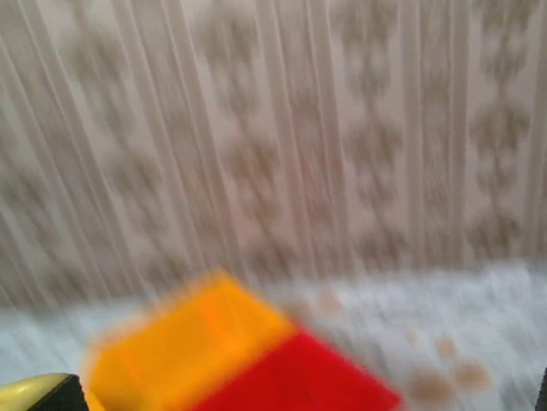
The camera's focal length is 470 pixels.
The camera is separated from the point at column 198, row 43 by 48.5 centimeters.
The z-distance from the camera to the point at column 89, row 274 is 63.1 centimeters.
The distance of the point at column 22, row 246 from the point at column 350, row 390 is about 47.3 centimeters.
The distance from the camera to the point at column 22, row 246 is 61.8 centimeters.
The distance from the camera to the point at column 44, row 142 is 54.9 centimeters.
The distance of the point at column 160, row 126 from the point at column 89, row 274 is about 23.6 centimeters.
